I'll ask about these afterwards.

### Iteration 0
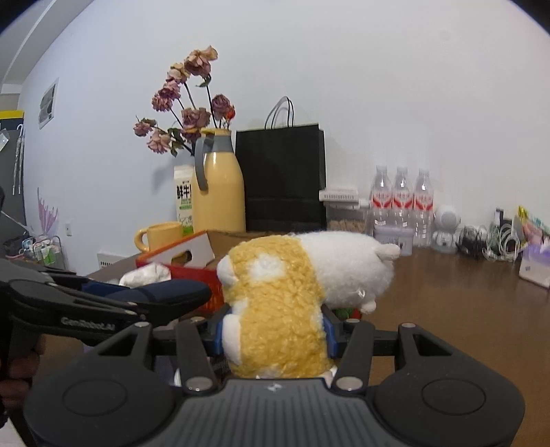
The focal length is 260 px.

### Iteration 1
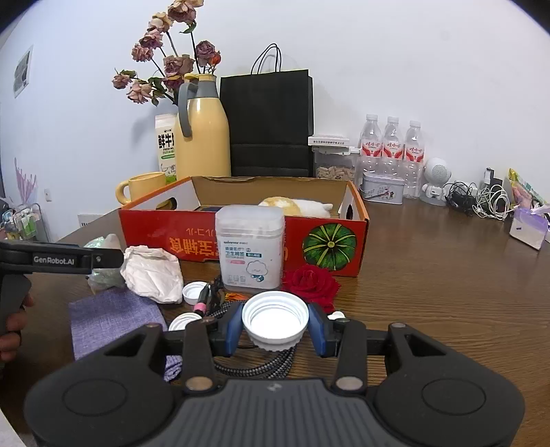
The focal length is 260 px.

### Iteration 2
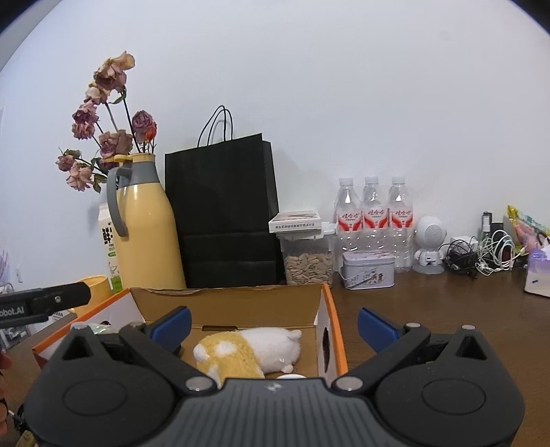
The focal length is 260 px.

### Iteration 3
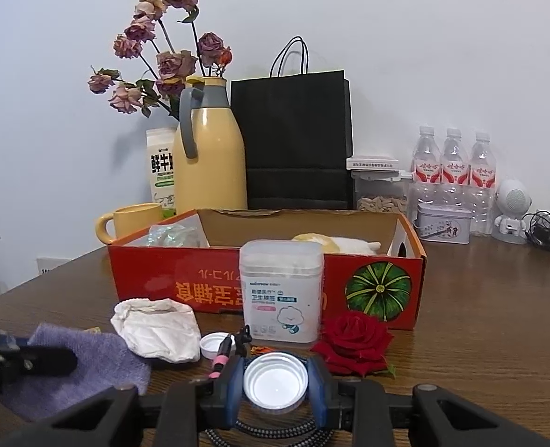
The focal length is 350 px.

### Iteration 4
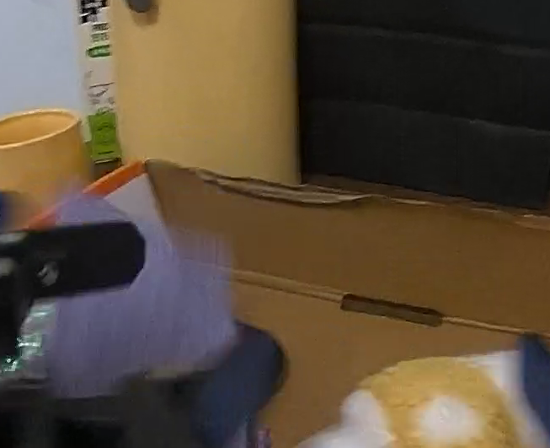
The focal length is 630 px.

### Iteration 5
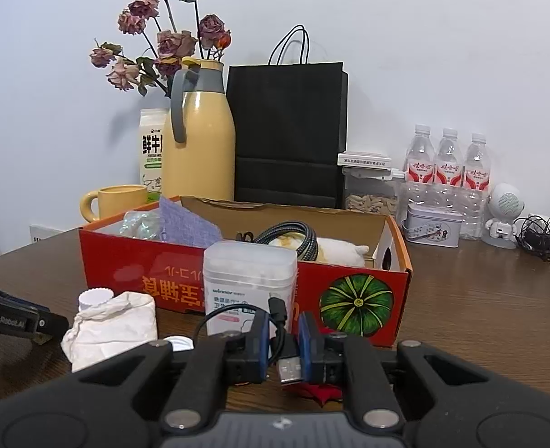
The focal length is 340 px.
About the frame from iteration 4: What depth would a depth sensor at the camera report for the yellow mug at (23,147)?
16.4 in
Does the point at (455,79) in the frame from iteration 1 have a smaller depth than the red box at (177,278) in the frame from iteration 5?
No
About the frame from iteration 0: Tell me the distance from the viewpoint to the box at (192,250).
19.5 in
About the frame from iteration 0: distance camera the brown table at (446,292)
14.4 in
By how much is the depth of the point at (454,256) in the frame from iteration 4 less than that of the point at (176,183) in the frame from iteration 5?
10.3 in
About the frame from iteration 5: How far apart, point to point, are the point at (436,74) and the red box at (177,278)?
26.2 in
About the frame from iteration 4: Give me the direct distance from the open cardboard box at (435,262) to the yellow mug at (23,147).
11.4 in
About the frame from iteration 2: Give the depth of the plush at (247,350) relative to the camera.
9.2 in
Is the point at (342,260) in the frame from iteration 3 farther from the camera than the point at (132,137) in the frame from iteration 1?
No
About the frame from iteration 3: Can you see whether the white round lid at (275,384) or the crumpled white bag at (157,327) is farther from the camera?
The crumpled white bag
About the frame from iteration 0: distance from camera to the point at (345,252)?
5.6 in
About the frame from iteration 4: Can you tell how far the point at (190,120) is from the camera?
16.4 in
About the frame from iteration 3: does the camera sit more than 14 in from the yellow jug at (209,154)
Yes
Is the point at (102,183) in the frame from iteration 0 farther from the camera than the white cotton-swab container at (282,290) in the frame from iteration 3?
Yes
